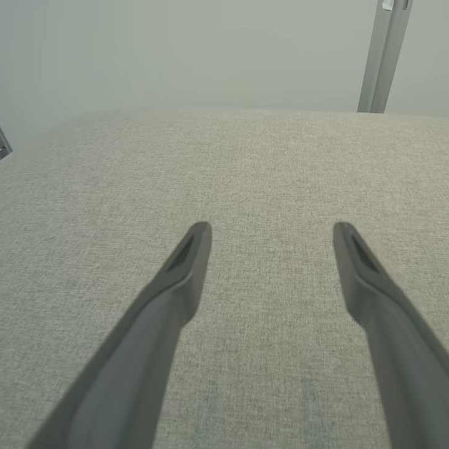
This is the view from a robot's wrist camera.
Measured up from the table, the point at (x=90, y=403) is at eleven centimetres.
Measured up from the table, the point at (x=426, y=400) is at eleven centimetres.
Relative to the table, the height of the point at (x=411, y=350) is eleven centimetres.
